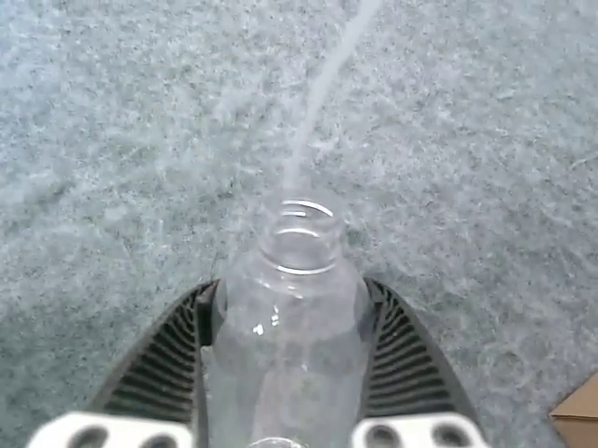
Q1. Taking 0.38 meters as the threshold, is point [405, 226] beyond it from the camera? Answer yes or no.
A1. no

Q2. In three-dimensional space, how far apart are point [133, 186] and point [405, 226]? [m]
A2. distance from point [133, 186] to point [405, 226] is roughly 0.144 meters

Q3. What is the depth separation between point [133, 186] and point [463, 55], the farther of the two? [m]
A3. In this image, point [463, 55] is behind point [133, 186] by roughly 0.084 meters.

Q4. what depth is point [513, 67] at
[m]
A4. From where the picture was taken, point [513, 67] is about 0.300 meters away.

